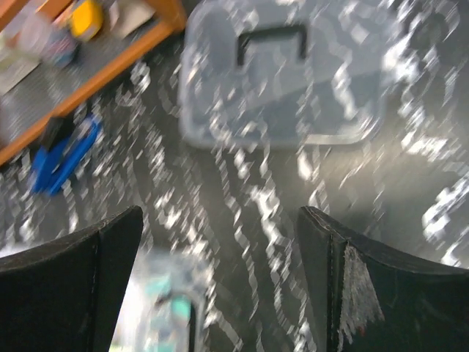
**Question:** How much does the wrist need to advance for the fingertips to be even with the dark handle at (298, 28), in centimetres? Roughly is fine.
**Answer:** approx. 23 cm

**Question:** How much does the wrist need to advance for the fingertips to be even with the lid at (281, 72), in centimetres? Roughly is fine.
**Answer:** approx. 21 cm

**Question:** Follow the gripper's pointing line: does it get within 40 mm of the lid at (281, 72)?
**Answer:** no

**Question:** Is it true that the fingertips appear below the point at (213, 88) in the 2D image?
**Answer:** yes

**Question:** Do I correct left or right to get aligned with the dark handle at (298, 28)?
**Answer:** right

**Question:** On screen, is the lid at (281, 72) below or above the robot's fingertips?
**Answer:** above

